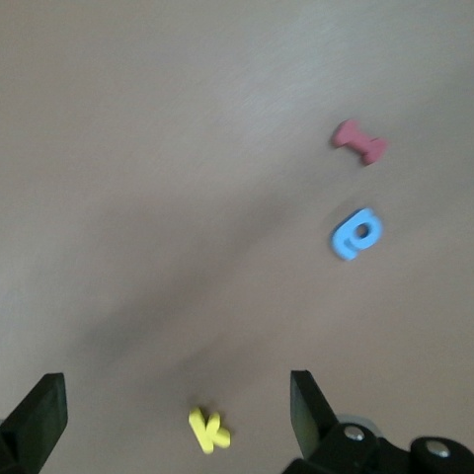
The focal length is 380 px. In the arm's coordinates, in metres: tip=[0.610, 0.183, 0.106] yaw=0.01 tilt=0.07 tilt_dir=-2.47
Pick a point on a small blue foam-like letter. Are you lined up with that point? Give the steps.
Small blue foam-like letter: at (348, 242)
Spot straight below the gripper: (197, 296)
Offset right in the picture: about 0.104 m
Offset up in the picture: about 0.039 m
Picture right, in the arm's axes = (cos(yaw), sin(yaw)) = (cos(0.01), sin(0.01)) = (1.000, 0.010)
Picture up, in the arm's axes = (-sin(yaw), cos(yaw)) = (-0.010, 1.000)
Move = offset right * picture right + offset up * picture up = 0.104 * (1.000, 0.010) + 0.039 * (-0.010, 1.000) = (0.104, 0.040) m
New position = tip + move = (0.610, 0.183) + (0.104, 0.040) = (0.714, 0.223) m
Length of the move = sqrt(0.104^2 + 0.040^2) = 0.111 m
Lined up (within 0.02 m)? 0.111 >= 0.02, so no
